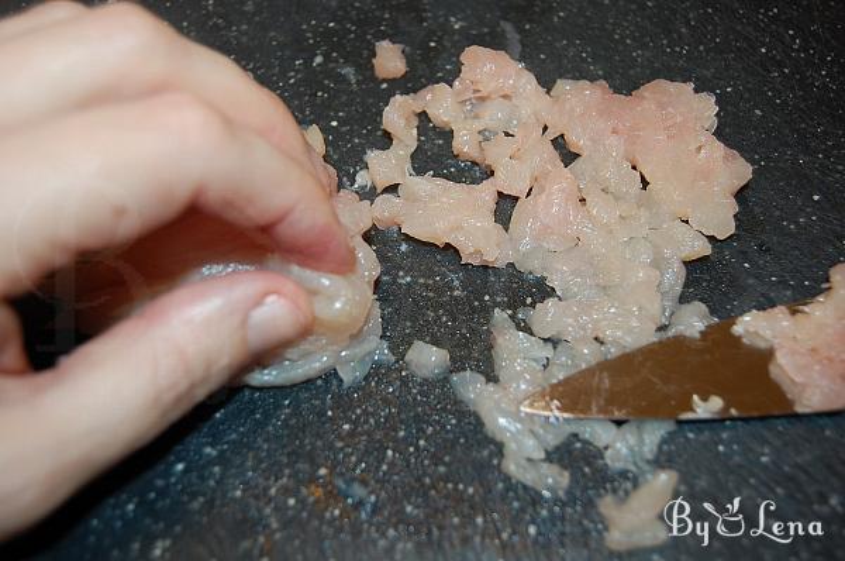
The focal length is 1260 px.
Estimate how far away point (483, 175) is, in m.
0.37
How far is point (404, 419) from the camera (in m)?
0.32
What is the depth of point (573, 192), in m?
0.35
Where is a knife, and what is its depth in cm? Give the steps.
Pixel: (671, 381)
Edge pixels: (524, 401), (766, 372)
Size in pixels = √((766 − 524)² + (401 − 372)²) = 244 px
Actual size ≈ 6.2 cm
Distance = focal length × actual size ÷ size in pixels = 1260 × 6.2 ÷ 244 = 32.0 cm
